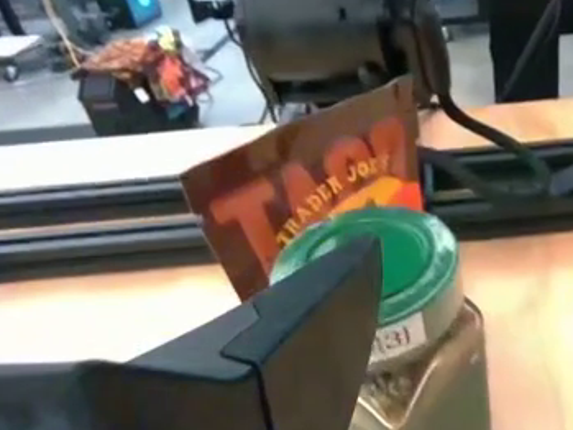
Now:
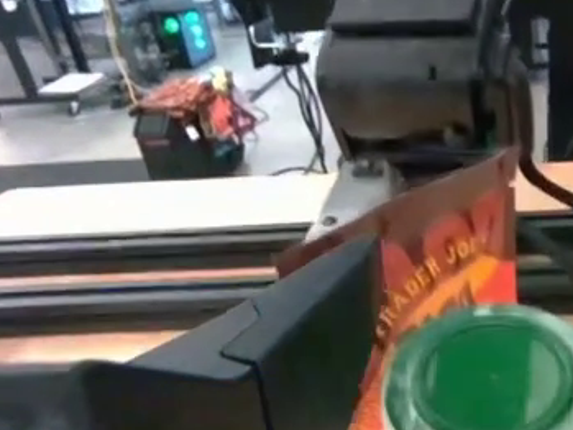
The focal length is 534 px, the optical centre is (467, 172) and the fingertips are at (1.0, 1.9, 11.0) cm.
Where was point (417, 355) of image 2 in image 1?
[309, 247]
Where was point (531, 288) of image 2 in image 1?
[453, 215]
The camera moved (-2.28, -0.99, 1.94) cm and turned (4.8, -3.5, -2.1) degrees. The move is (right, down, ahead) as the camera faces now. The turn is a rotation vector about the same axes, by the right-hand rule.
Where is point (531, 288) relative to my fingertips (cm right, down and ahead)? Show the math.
Same point in image 1: (453, 215)
Lens distortion: small
With the camera's turn undone = (453, 215) rotated by (-4.8, 3.5, 2.1) degrees = (483, 261)
Parallax in x = 483 - 531 = -48 px
Pixels from centre = 483 - 467 = 16 px
Depth = (focal length * move right - pixels from centre * move ahead) / parallax = (534 * (-2.28) - 16 * 1.94) / (-48) = (-1217.52 - 31.04) / (-48) = -1248.56 / (-48) = 26.0 cm
Right of the camera = (x - centre x) * depth / focal length = (531 - 467) * 26.0 / 534 = 3.1 cm
Down from the camera = (y - centre y) * depth / focal length = (288 - 172) * 26.0 / 534 = 5.6 cm
From the fingertips = (right, down, depth) - fingertips = (3.1, 5.6, 26.0) - (1.0, 1.9, 11.0) = (2.1, 3.7, 15.0) cm
Between the fingers? no
